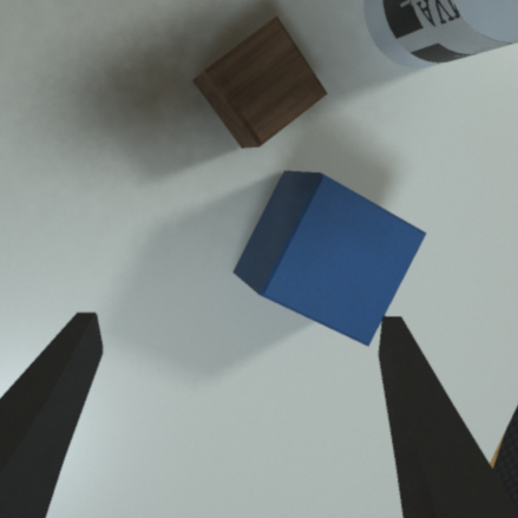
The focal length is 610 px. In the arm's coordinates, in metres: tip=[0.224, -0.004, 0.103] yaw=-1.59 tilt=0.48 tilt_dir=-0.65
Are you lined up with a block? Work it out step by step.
Block: at (328, 254)
Spot straight below the gripper: (182, 261)
Error right in the picture: about 0.039 m
Error up in the picture: about 0.008 m
Picture right, in the arm's axes = (cos(yaw), sin(yaw)) = (cos(-1.59), sin(-1.59)) = (-0.019, -1.000)
Picture up, in the arm's axes = (-sin(yaw), cos(yaw)) = (1.000, -0.019)
Move = error right * picture right + error up * picture up = 0.039 * (-0.019, -1.000) + 0.008 * (1.000, -0.019) = (0.007, -0.039) m
Target = tip + move = (0.224, -0.004) + (0.007, -0.039) = (0.231, -0.043) m
Length of the move = sqrt(0.007^2 + (-0.039)^2) = 0.040 m
Lined up (within 0.02 m)? 0.040 >= 0.02, so no
